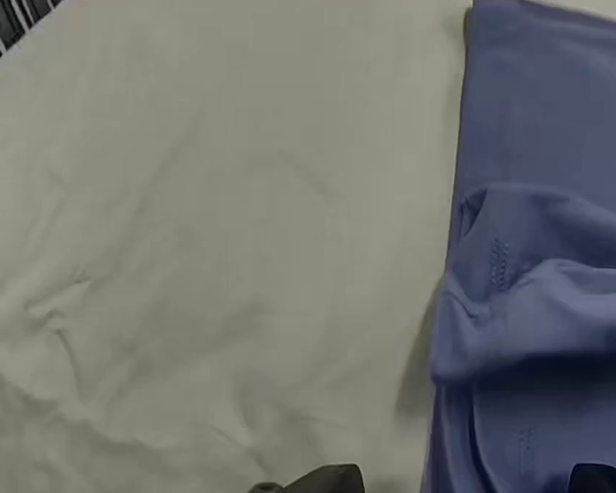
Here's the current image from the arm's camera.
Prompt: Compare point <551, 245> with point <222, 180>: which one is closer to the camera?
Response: point <551, 245>

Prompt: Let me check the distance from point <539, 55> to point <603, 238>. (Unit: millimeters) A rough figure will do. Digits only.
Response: 115

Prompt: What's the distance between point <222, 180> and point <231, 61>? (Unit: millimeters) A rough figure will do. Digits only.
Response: 104

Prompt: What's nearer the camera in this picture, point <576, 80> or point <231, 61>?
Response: point <576, 80>

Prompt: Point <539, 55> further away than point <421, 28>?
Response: No.

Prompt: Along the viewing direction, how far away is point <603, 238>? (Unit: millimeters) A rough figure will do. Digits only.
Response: 136

